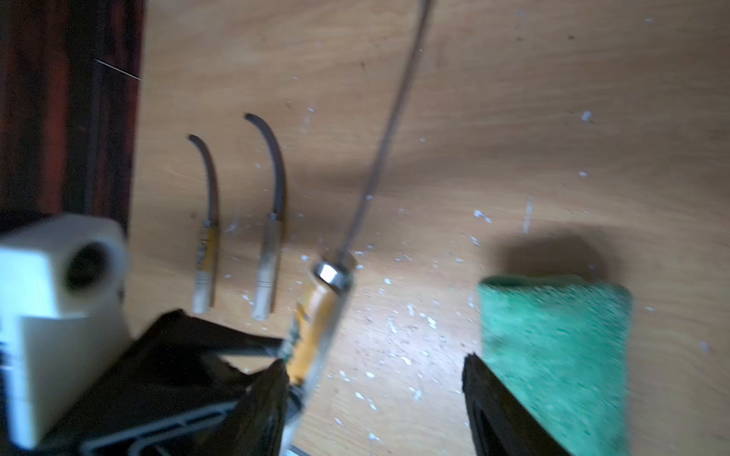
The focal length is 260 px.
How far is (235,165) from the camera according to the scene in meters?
0.41

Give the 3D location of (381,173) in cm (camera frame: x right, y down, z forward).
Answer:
(1.5, -5.7, 29.3)

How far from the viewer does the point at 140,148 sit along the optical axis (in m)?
0.54

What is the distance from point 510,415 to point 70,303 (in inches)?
6.18

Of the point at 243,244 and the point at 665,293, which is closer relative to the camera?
the point at 665,293

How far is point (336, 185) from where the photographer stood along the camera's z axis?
1.049 feet

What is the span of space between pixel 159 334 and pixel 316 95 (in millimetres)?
300

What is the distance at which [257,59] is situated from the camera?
38.9cm

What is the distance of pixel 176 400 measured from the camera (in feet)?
0.39

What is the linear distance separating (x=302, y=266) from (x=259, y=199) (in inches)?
4.75

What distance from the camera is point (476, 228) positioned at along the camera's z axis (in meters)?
0.25

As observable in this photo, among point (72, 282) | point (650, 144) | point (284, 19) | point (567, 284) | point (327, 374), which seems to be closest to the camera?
point (72, 282)

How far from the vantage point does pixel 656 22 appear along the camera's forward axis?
0.645ft

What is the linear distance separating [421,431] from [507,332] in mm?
154

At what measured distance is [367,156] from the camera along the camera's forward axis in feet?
0.99

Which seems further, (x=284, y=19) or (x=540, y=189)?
(x=284, y=19)

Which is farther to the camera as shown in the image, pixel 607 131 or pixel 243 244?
pixel 243 244

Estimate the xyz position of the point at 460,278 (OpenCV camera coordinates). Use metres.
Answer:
(0.091, 0.048, 0.254)

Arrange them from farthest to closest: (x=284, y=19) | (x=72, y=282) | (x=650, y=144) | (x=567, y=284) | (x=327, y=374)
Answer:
1. (x=284, y=19)
2. (x=327, y=374)
3. (x=650, y=144)
4. (x=567, y=284)
5. (x=72, y=282)

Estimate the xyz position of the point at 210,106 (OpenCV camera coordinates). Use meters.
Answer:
(-0.273, -0.192, 0.438)

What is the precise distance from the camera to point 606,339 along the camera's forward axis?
167 mm

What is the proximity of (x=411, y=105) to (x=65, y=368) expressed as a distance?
30.2cm

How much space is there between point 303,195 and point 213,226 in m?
0.18
